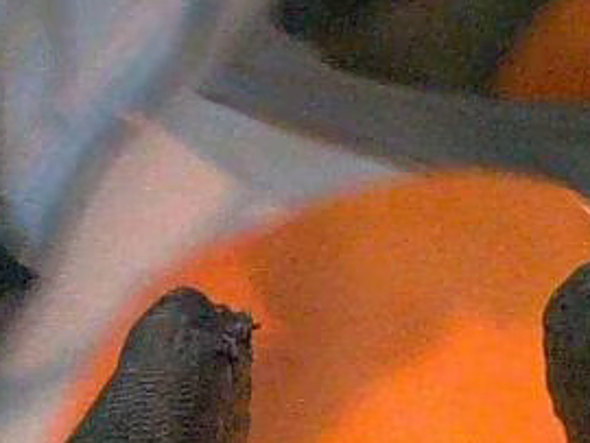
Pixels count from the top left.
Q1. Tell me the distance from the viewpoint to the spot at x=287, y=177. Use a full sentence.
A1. The depth of the spot at x=287, y=177 is 369 mm.

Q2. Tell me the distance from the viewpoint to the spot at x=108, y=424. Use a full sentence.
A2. The depth of the spot at x=108, y=424 is 72 mm.

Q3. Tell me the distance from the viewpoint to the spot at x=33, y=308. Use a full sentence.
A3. The depth of the spot at x=33, y=308 is 488 mm.

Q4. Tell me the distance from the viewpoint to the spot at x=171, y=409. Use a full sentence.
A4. The depth of the spot at x=171, y=409 is 75 mm.

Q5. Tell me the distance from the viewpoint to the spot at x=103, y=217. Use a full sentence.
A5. The depth of the spot at x=103, y=217 is 498 mm.

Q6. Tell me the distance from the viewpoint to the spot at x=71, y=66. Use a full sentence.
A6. The depth of the spot at x=71, y=66 is 550 mm.

